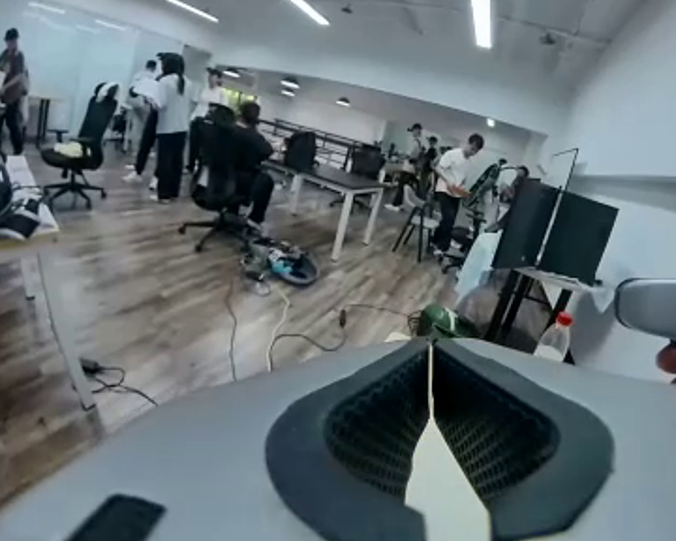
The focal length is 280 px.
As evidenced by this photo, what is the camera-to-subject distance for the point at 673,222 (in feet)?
2.607

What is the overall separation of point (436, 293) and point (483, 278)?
35.62 inches

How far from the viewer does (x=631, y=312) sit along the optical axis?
0.286 feet

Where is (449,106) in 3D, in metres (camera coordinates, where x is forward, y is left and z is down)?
(3.856, -1.731, -2.678)

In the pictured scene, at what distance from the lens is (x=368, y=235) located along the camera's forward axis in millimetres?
3294

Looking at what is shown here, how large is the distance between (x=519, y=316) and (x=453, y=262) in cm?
102.6

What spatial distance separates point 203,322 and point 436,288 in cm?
191.3

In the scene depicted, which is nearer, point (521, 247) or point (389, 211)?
point (521, 247)

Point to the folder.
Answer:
(445, 508)

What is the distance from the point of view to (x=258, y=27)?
4.733 m

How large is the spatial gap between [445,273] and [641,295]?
303.9 cm

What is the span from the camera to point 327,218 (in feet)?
12.747

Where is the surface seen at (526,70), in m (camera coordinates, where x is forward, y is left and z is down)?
(2.998, -2.810, -3.074)

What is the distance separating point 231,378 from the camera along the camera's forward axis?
1.420 meters

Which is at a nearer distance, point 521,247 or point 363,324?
point 521,247

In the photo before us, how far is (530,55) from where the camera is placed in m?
2.700

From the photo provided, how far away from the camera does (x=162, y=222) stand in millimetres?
2674

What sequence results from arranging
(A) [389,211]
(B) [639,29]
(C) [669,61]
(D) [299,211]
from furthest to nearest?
(A) [389,211] > (D) [299,211] > (B) [639,29] > (C) [669,61]
